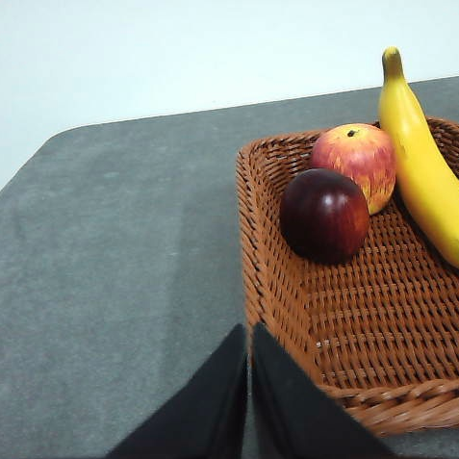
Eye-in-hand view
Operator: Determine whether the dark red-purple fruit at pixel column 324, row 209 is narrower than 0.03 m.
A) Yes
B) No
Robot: B
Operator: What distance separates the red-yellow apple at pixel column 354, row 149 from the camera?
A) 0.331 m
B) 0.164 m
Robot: A
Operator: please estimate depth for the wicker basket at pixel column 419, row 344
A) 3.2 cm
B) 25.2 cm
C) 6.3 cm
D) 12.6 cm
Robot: B
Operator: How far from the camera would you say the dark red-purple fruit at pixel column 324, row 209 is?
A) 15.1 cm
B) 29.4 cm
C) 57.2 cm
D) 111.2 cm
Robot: B
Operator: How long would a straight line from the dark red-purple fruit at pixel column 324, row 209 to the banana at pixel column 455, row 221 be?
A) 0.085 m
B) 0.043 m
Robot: A
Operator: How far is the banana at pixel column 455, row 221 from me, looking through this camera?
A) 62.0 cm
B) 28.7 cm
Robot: B
